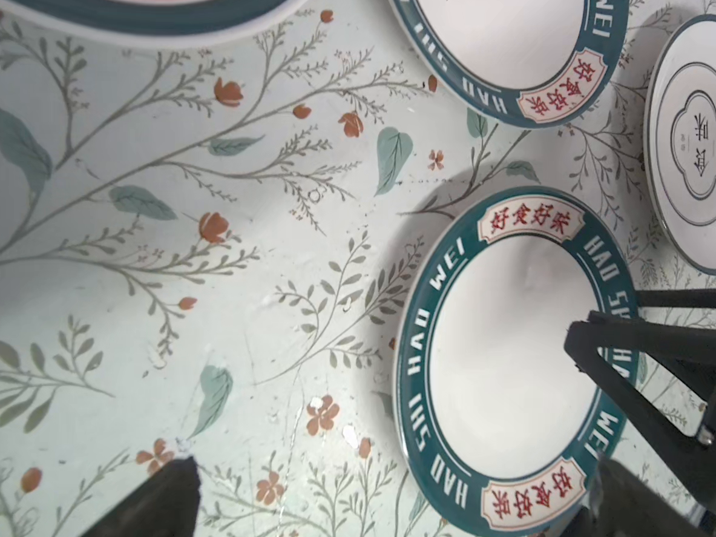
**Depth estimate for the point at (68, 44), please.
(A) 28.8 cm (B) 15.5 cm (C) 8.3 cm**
B

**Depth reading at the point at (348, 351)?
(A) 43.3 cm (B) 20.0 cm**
B

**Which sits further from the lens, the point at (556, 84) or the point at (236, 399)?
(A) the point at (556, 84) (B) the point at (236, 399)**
A

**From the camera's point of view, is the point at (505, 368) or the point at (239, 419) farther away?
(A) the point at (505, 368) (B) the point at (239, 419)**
A

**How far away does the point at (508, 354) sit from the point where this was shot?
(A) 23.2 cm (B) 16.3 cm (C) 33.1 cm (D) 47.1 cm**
A

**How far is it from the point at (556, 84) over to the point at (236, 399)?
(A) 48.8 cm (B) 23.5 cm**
B

